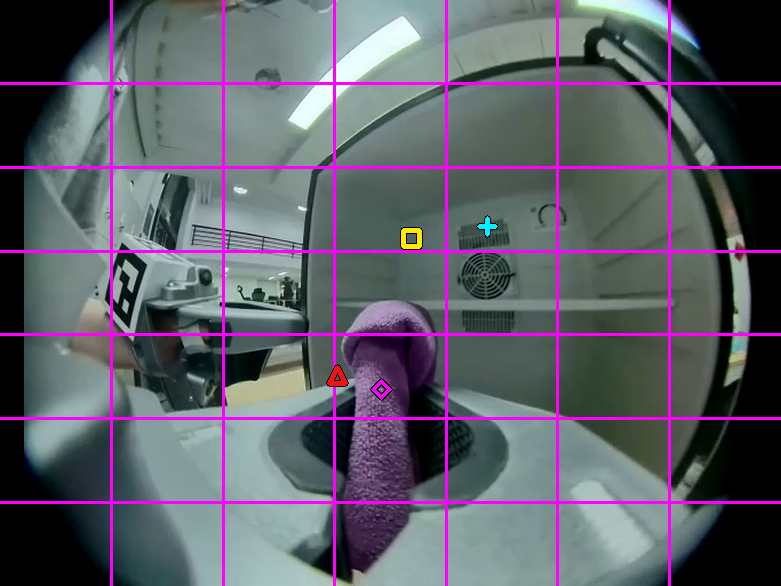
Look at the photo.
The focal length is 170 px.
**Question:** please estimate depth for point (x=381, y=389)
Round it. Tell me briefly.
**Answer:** Around 3 inches.

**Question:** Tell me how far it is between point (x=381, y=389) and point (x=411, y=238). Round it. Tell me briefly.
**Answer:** Best guess: 13 inches.

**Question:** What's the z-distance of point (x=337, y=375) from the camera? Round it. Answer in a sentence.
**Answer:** It's 9 inches away.

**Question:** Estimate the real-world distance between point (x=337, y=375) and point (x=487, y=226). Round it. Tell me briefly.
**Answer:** Close to 14 inches.

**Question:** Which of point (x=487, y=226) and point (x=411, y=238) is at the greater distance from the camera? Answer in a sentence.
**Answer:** My answer is point (x=411, y=238).

